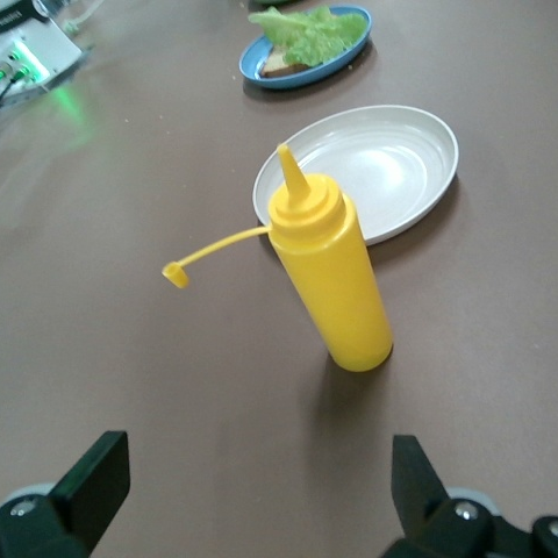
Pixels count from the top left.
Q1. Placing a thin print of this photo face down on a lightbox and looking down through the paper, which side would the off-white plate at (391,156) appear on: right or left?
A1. left

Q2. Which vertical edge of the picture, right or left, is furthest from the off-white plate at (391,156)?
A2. left

